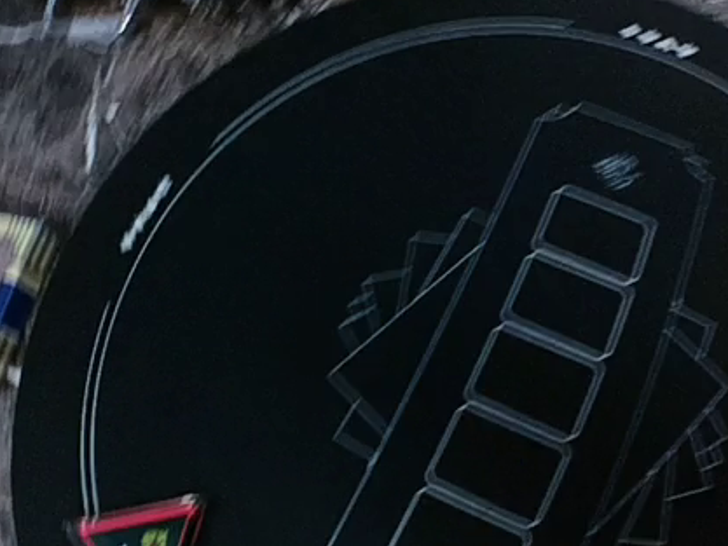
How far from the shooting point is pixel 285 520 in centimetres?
21.5

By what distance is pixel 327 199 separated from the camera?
274 mm

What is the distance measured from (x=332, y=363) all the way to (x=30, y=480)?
156mm

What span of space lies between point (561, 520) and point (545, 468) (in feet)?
0.068

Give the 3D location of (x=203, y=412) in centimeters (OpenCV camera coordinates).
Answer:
(-6.7, 5.8, 24.0)

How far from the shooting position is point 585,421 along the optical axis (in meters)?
0.212

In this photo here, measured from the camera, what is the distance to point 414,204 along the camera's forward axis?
0.265 metres

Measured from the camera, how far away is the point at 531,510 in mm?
202

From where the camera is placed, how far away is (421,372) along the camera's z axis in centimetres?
23.1

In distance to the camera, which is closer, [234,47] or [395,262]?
[395,262]

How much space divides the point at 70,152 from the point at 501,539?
12.20 inches

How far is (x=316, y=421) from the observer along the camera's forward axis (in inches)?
9.07

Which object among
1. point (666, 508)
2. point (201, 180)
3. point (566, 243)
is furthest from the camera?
point (201, 180)

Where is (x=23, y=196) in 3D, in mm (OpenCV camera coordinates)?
(-204, -49, 319)

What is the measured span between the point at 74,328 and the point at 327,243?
0.433 feet

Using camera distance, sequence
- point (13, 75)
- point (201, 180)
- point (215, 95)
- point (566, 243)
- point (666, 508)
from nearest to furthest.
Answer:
point (666, 508), point (566, 243), point (201, 180), point (215, 95), point (13, 75)

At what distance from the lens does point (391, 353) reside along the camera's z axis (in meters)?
0.237

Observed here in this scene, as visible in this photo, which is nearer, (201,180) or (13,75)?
(201,180)

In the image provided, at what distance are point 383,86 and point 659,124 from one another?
0.458 ft

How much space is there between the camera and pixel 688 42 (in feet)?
0.928

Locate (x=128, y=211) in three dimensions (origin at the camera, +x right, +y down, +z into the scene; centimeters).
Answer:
(-12.2, -3.3, 29.3)

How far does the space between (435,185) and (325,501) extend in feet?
0.473

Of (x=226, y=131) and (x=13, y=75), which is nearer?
(x=226, y=131)
